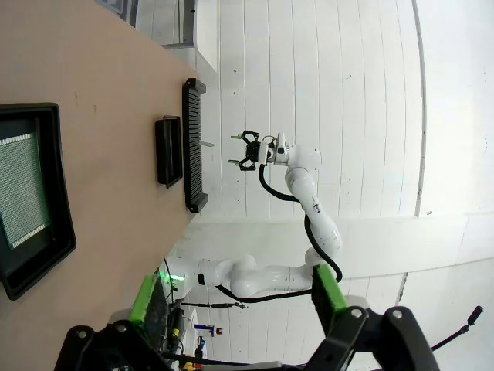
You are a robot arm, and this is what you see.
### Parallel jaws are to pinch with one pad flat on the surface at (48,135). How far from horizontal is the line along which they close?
4 degrees

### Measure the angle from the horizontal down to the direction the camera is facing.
3 degrees

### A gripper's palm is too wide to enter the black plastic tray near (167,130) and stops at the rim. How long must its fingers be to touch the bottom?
2.1cm

